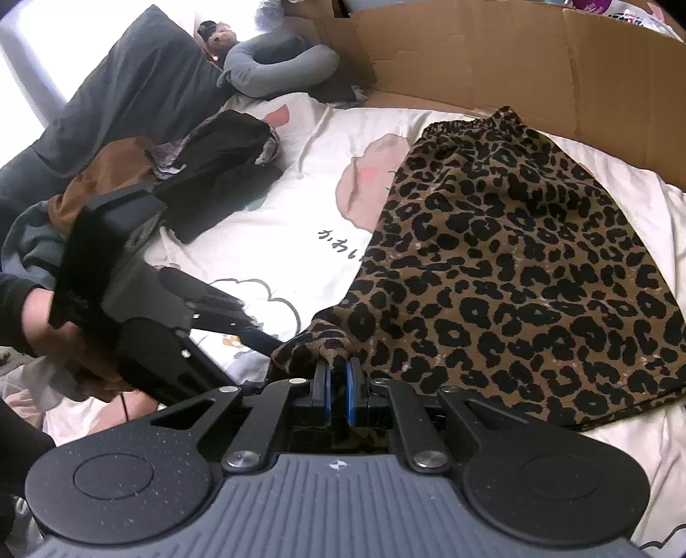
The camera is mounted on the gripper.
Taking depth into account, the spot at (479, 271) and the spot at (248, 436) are 25.5 centimetres apart.
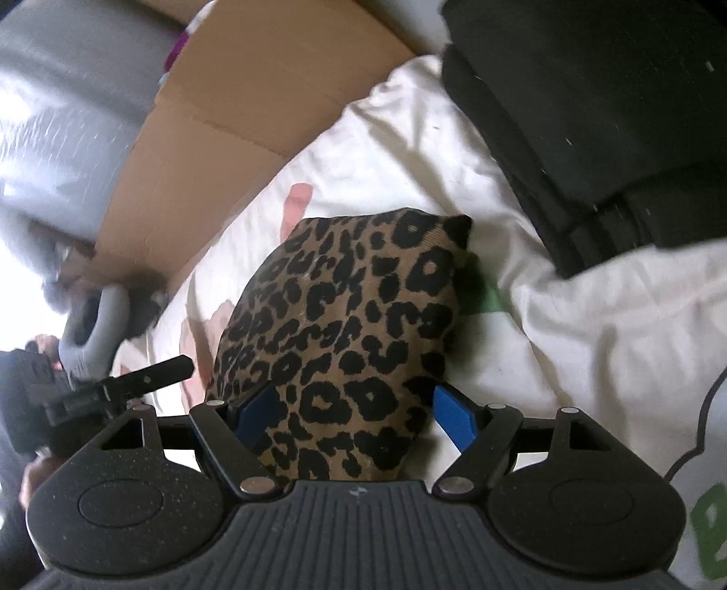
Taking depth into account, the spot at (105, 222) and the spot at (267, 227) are 45.0 centimetres apart.
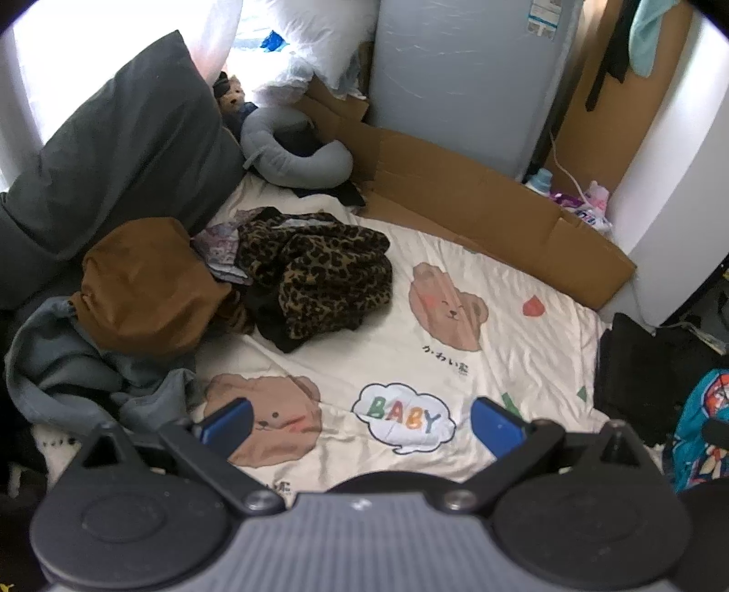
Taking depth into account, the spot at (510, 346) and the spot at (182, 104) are 87.9 centimetres apart.
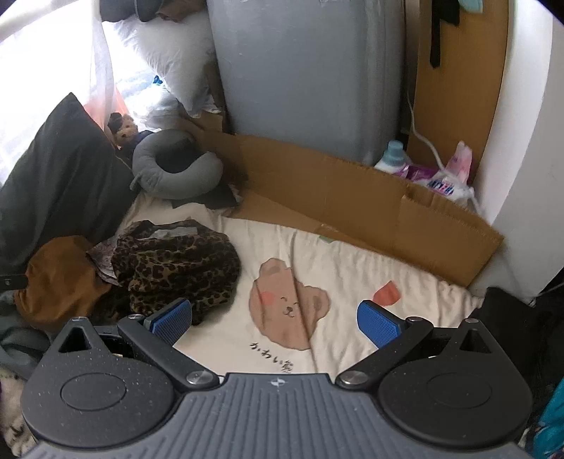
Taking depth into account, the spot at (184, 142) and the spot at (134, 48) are 39.0 centimetres apart.
